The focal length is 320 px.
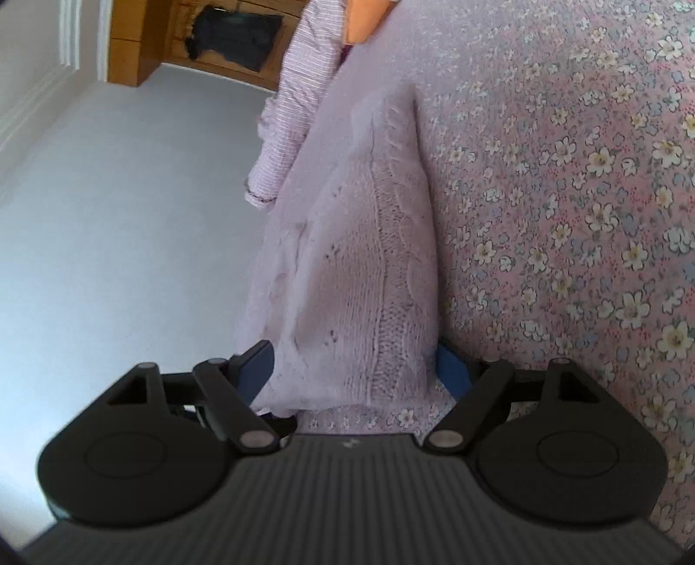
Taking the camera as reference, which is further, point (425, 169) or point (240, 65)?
point (240, 65)

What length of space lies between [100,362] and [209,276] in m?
0.957

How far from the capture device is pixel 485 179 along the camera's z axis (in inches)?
6.12

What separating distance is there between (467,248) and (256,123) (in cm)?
319.3

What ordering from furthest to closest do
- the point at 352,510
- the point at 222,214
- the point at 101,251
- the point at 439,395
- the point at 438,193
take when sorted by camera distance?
the point at 222,214 → the point at 101,251 → the point at 438,193 → the point at 439,395 → the point at 352,510

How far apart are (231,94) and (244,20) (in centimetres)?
84.7

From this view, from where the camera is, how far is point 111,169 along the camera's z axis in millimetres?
1979

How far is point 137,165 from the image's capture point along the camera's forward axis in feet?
6.890

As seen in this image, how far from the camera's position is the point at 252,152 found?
8.735ft

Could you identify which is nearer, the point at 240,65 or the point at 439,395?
the point at 439,395

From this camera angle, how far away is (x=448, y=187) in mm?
183

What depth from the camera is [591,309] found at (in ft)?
0.285

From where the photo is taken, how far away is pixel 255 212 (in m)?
2.419

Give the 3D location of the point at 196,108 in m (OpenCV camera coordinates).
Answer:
(-1.511, -1.558, 2.599)

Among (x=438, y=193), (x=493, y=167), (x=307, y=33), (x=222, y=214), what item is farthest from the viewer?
(x=222, y=214)

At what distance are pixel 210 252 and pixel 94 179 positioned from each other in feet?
3.982

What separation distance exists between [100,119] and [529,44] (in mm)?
3366

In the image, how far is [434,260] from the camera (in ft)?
0.498

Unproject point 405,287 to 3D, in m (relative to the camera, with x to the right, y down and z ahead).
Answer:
(0.022, 0.008, 0.136)

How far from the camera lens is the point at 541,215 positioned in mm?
118

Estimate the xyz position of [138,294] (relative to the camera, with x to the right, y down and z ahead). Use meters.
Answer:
(-1.383, 0.164, 1.764)

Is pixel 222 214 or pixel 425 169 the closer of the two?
pixel 425 169

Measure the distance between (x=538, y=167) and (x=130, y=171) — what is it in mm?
2778
